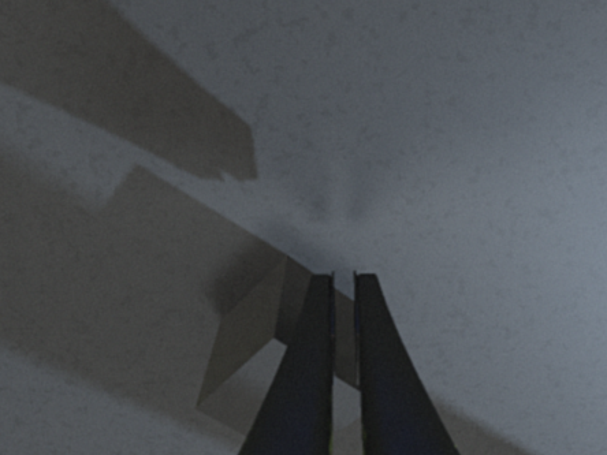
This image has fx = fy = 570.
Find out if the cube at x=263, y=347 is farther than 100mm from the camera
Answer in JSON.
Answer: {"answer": true}
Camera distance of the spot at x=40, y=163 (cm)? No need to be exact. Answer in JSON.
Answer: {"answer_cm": 16}
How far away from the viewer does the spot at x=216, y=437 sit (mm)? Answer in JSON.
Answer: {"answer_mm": 224}
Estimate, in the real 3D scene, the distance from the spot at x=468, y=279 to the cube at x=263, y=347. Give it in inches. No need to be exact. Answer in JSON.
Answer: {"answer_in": 3}
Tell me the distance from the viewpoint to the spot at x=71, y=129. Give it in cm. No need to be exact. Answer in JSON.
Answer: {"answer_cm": 16}
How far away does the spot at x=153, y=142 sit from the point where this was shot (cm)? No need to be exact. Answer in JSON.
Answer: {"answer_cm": 16}
